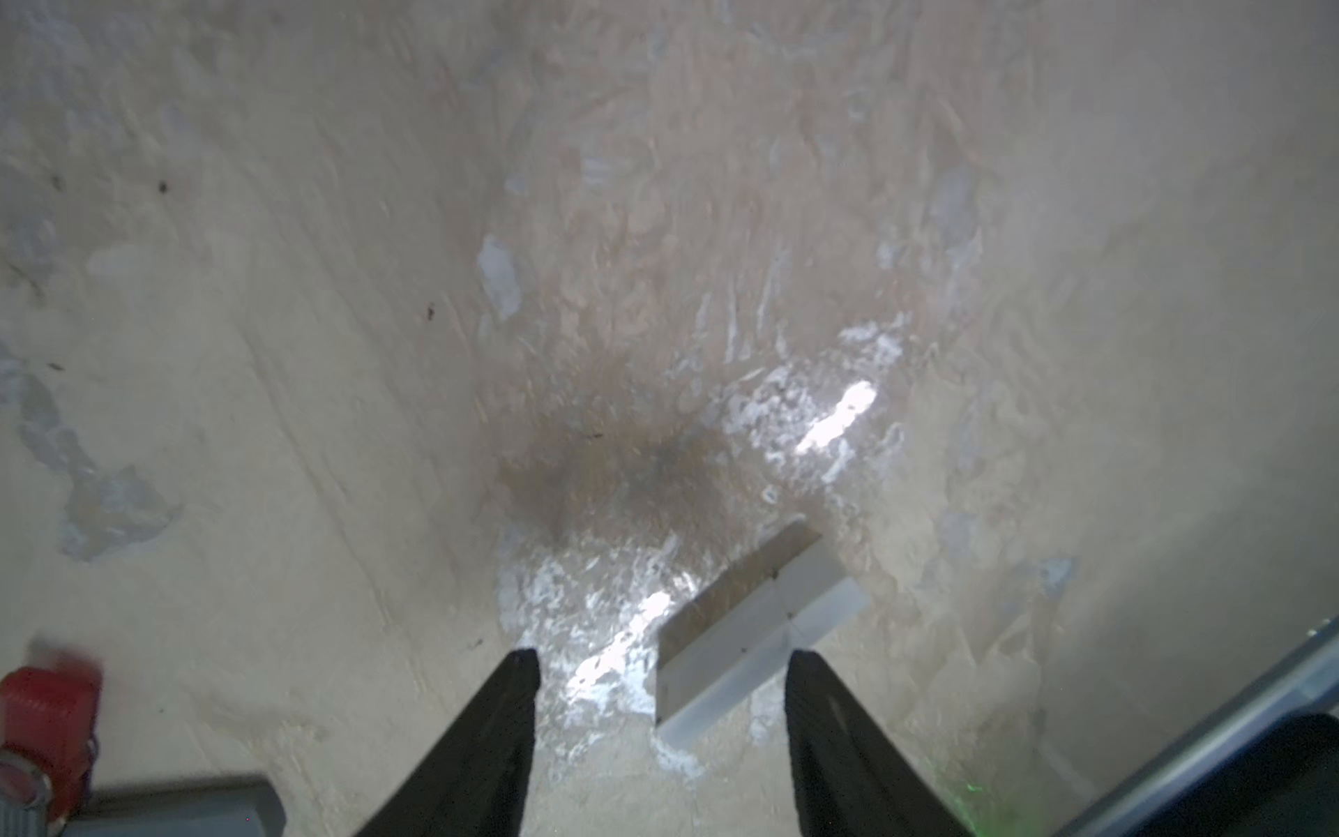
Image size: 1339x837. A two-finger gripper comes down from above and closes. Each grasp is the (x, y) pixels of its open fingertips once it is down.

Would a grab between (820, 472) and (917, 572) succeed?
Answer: No

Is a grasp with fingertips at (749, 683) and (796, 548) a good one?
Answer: No

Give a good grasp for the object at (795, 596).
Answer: [[693, 597], [788, 689]]

